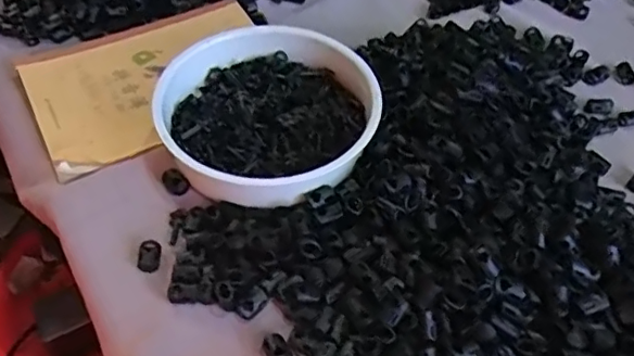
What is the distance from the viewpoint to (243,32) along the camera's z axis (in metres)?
0.49

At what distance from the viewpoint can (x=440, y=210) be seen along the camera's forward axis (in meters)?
0.40

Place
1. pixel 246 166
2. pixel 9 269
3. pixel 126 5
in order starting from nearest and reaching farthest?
pixel 246 166, pixel 126 5, pixel 9 269

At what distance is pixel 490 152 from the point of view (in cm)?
42.5

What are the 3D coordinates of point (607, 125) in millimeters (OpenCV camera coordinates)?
(231, -42, 488)

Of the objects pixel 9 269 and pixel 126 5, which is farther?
pixel 9 269

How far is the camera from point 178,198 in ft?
1.44

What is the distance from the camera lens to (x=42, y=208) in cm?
45.2

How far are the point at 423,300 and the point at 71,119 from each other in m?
0.32

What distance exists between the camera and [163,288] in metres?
0.39

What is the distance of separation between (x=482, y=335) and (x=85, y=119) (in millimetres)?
346

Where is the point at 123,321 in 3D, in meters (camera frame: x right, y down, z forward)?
(-0.121, 0.090, 0.383)

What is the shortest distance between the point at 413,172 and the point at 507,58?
0.15 meters

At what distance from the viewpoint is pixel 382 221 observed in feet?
1.32

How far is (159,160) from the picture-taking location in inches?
18.01

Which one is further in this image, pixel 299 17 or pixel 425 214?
pixel 299 17

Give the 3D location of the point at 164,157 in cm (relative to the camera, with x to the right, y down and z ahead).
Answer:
(-11.4, -1.5, 45.5)

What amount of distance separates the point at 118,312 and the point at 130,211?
0.08 m

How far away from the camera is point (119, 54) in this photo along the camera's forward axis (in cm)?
54.2

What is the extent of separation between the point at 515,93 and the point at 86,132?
340mm

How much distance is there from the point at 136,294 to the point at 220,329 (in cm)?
6.2

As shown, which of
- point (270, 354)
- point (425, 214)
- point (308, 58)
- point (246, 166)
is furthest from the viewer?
point (308, 58)

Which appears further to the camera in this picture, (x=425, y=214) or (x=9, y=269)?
(x=9, y=269)
